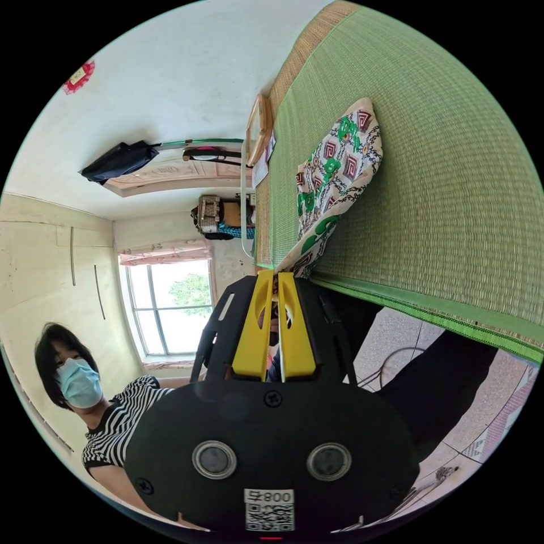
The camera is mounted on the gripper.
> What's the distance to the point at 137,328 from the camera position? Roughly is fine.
The distance between the lens and the point at 137,328 is 2.9 m.
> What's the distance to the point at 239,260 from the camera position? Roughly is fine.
The distance between the lens and the point at 239,260 is 3.3 m.
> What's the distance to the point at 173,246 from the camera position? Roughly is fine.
The distance between the lens and the point at 173,246 is 2.7 m.
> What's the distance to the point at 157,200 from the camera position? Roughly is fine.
The distance between the lens and the point at 157,200 is 2.0 m.
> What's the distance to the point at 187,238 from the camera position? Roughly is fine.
The distance between the lens and the point at 187,238 is 2.8 m.
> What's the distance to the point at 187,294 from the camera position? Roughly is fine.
The distance between the lens and the point at 187,294 is 3.1 m.
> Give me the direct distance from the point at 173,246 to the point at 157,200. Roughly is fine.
The 3D distance between the point at 173,246 and the point at 157,200 comes to 0.9 m.
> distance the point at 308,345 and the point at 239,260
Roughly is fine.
The distance separating the point at 308,345 and the point at 239,260 is roughly 3.3 m.
